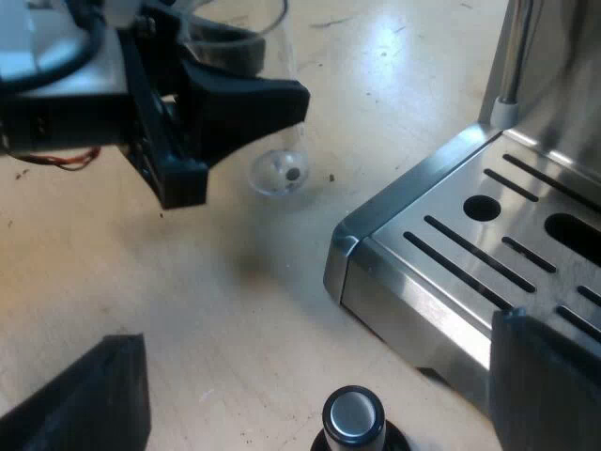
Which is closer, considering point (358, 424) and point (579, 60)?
point (358, 424)

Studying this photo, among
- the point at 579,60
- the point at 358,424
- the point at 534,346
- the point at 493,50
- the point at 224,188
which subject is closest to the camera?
the point at 534,346

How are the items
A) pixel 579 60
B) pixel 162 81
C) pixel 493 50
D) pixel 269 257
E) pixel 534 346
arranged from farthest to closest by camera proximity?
pixel 493 50 → pixel 269 257 → pixel 162 81 → pixel 579 60 → pixel 534 346

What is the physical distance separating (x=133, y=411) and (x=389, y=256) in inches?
7.97

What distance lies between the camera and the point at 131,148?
10.53 inches

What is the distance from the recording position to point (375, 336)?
1.064 feet

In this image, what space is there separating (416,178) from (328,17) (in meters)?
0.284

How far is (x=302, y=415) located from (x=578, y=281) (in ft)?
0.496

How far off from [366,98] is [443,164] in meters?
0.154

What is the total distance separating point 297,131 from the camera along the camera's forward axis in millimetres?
346

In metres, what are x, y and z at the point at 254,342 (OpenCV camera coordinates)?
(-0.031, 0.062, 0.332)

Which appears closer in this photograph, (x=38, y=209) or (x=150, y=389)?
(x=150, y=389)

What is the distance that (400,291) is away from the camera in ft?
0.921

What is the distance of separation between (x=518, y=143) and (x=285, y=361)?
181 millimetres

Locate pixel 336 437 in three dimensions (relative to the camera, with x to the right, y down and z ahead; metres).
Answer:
(0.011, 0.078, 0.222)

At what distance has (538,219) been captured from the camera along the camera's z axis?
11.58 inches

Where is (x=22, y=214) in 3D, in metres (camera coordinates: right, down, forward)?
(-0.211, -0.016, 0.425)

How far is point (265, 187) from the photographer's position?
36.8 cm

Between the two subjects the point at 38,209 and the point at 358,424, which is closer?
the point at 358,424

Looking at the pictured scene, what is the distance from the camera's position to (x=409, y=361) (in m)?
0.302

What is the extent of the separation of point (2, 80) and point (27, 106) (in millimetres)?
14

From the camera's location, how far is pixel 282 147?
0.345m

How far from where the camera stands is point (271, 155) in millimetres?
348
